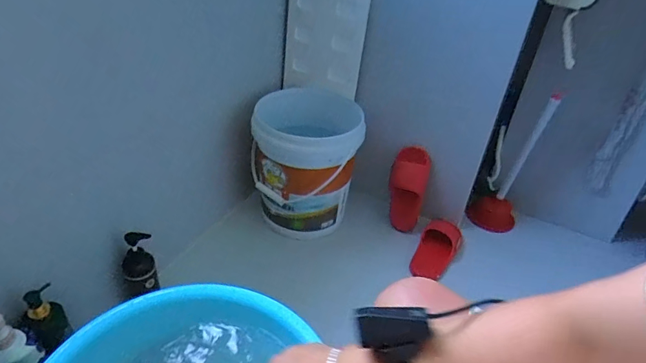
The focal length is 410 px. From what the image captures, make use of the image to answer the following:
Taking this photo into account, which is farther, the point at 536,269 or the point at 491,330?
the point at 536,269

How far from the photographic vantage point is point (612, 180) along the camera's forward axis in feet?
4.133

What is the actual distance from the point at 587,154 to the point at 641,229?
12.68 inches

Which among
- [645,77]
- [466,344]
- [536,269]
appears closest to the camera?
[466,344]

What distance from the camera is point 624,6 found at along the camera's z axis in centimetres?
101.7

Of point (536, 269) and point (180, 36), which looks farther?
point (536, 269)

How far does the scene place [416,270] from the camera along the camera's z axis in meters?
1.189

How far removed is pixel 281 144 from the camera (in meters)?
1.021

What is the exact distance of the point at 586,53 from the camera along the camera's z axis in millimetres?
1069

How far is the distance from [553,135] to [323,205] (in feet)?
2.351

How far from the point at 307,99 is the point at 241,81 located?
0.208 metres

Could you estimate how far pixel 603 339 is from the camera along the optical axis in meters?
0.337

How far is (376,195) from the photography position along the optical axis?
1.313m

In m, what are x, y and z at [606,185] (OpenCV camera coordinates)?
(0.875, 0.013, 1.270)

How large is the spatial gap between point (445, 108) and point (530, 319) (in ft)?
3.052

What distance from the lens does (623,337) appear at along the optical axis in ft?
1.081

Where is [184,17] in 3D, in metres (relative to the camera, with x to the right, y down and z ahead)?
(-0.382, -0.452, 1.136)

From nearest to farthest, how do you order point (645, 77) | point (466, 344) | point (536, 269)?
point (466, 344) < point (645, 77) < point (536, 269)

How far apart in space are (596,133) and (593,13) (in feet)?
1.178

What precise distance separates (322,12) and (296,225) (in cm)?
61.2

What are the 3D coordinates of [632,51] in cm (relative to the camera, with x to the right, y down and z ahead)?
(81.8, -34.4, 109.0)

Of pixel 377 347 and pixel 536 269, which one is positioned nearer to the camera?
pixel 377 347

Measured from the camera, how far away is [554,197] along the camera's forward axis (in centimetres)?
131.8
